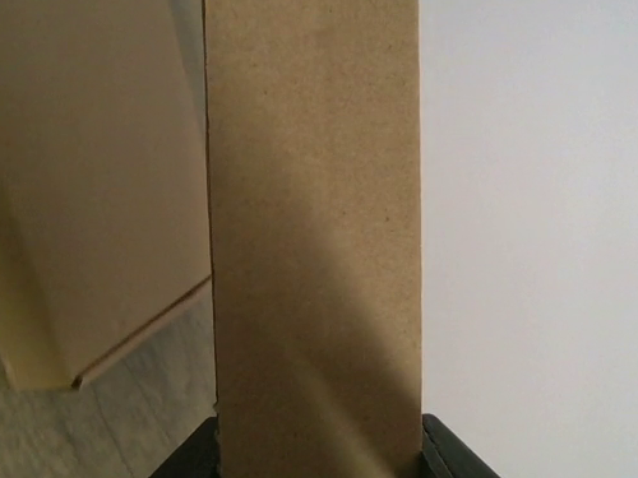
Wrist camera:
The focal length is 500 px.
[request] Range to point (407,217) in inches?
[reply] about 3.0 inches
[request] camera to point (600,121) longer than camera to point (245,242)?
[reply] yes
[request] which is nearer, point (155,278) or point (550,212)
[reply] point (155,278)
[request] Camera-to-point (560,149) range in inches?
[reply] about 15.9 inches
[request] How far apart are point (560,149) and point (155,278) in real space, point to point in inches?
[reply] about 13.1 inches
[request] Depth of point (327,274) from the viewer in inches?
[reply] about 3.0 inches
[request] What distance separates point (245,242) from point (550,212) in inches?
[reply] about 16.3 inches
